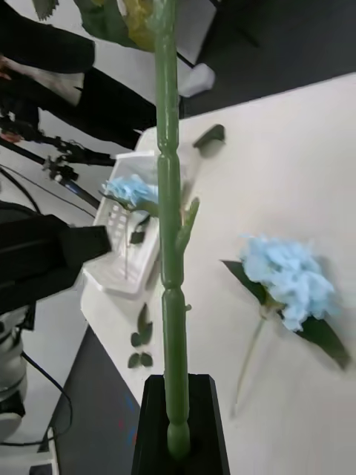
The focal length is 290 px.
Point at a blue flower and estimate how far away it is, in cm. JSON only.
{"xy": [291, 274], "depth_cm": 36.6}
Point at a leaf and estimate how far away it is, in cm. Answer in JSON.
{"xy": [259, 292], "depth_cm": 41.0}
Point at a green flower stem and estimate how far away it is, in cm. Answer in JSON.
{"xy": [256, 334], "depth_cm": 46.3}
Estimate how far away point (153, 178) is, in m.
0.85
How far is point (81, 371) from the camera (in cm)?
269.8
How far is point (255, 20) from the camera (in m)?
2.04
